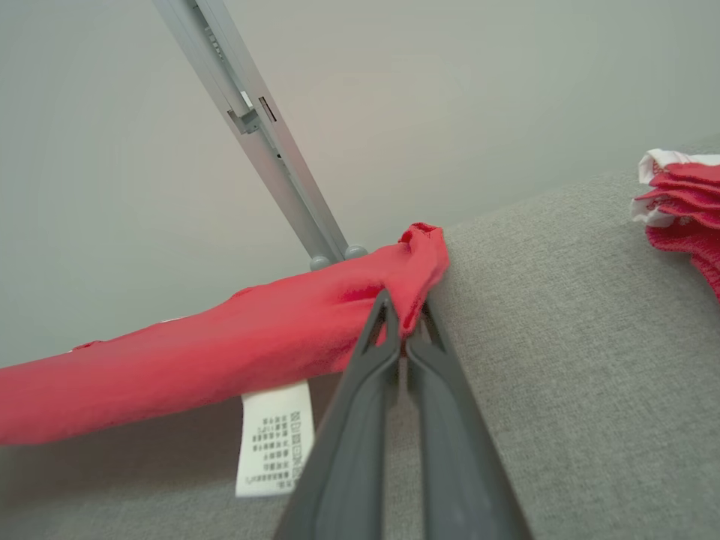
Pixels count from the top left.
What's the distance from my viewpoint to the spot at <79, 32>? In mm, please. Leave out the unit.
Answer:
491
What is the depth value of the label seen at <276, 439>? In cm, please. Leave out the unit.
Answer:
11.9
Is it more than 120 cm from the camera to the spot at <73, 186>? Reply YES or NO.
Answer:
NO
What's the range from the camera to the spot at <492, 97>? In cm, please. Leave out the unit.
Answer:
50.1
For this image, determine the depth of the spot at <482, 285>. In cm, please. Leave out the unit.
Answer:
22.4
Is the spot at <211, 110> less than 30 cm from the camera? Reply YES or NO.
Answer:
NO
